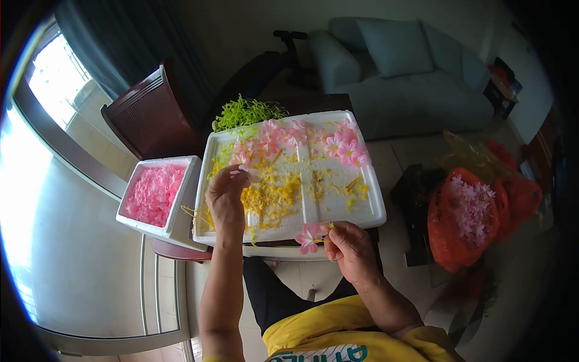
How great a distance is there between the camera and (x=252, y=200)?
38.6 cm

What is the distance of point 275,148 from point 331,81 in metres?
0.96

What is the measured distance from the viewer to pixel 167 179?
604 millimetres

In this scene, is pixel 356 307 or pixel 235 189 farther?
pixel 356 307

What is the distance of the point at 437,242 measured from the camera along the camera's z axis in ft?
1.44

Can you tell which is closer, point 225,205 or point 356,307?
point 225,205

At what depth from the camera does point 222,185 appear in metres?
0.28

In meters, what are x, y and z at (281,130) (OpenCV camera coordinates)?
(-0.003, -0.125, 0.436)

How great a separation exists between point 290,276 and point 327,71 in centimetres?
134.0

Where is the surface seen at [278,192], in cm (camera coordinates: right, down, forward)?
(-0.8, 2.2, 38.7)

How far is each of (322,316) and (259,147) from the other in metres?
0.43

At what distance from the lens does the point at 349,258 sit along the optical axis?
0.798 ft

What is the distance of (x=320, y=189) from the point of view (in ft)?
1.23

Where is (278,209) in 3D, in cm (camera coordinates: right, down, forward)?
(-0.8, 5.5, 37.1)

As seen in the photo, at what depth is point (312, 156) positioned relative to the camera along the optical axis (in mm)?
414

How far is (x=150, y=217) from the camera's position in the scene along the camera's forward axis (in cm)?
58.4

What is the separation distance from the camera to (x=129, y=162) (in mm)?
1824

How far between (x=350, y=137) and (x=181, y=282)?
1263 mm

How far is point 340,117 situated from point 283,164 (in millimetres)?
202

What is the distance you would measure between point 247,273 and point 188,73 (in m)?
1.28
